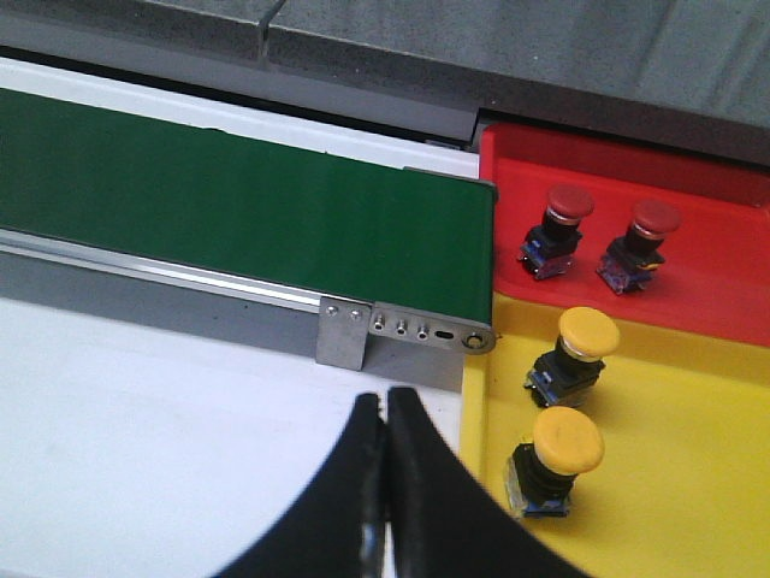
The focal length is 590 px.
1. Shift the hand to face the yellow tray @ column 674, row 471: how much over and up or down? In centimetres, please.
right by 18.6 cm and down by 18.6 cm
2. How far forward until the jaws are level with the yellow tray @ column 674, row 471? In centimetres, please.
22.4 cm
